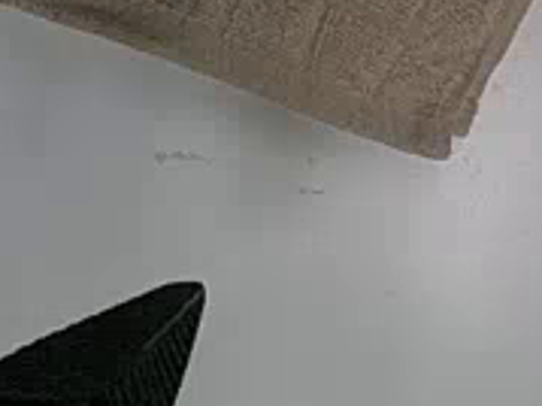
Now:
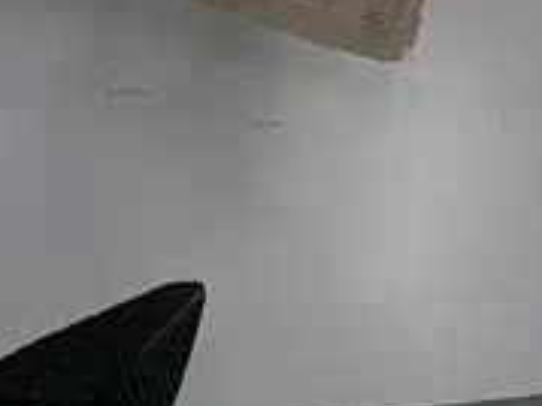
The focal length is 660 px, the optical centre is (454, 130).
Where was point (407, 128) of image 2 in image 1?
[453, 212]
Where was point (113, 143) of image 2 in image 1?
[153, 213]
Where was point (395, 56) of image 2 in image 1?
[444, 153]
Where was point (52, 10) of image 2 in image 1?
[104, 87]
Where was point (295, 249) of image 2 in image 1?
[323, 318]
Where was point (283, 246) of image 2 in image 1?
[311, 315]
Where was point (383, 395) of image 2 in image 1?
out of view
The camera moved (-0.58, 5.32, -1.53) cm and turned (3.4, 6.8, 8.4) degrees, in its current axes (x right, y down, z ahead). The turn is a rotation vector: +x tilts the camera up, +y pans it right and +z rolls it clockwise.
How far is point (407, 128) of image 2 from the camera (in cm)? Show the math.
In image 1: (453, 212)
Lens distortion: small
Corrected for the turn = (453, 212) rotated by (-3.4, -6.8, -8.4) degrees = (389, 258)
Parallax in y = 258 - 128 = 130 px
Pixels from centre = 258 - 130 = 128 px
Depth = (focal length · move down - pixels from centre · move ahead) / parallax = (660 · 5.32 - 128 · (-1.53)) / 130 = (3511.2 - (-195.84)) / 130 = 3707.04 / 130 = 28.5 cm
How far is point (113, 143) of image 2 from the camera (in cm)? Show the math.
In image 1: (153, 213)
Lens distortion: small
Corrected for the turn = (153, 213) rotated by (-3.4, -6.8, -8.4) degrees = (68, 312)
Parallax in y = 312 - 143 = 169 px
Pixels from centre = 312 - 130 = 182 px
Depth = (focal length · move down - pixels from centre · move ahead) / parallax = (660 · 5.32 - 182 · (-1.53)) / 169 = (3511.2 - (-278.46)) / 169 = 3789.66 / 169 = 22.4 cm
